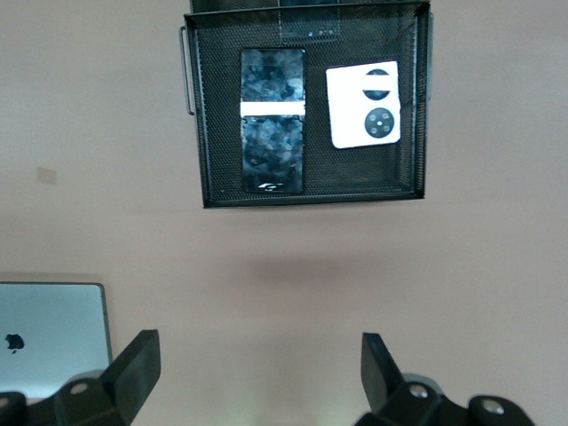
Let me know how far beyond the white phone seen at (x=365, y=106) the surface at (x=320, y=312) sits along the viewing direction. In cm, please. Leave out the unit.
20.2

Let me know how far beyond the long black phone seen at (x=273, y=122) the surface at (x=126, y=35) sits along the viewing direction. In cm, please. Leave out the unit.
10.2

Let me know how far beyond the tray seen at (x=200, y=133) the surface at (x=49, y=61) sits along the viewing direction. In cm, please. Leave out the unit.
11.4

